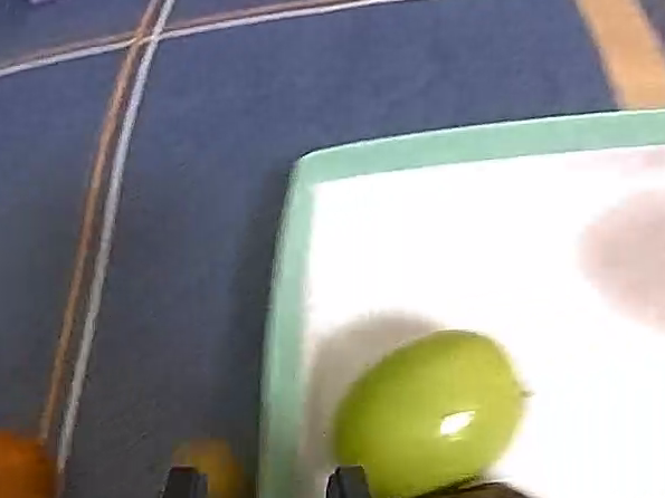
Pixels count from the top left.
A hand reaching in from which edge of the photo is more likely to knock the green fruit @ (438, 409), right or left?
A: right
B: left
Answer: A: right
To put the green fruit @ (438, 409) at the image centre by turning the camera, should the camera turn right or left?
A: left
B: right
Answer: B: right
